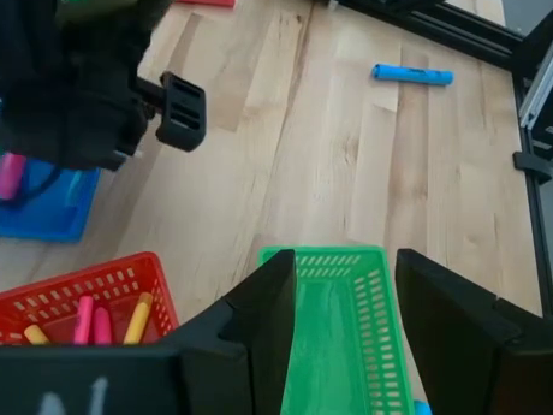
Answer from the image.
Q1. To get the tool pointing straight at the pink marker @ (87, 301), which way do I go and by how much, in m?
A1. Approximately 0.18 meters to the left and 0.11 meters down.

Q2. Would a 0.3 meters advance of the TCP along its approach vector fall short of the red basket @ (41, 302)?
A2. No.

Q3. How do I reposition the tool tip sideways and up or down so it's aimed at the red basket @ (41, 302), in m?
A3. The offset is 0.20 meters to the left and 0.10 meters down.

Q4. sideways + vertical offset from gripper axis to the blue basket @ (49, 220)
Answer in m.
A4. To line the gripper up with the blue basket @ (49, 220) in its own frame, it should move 0.23 meters to the left and 0.07 meters down.

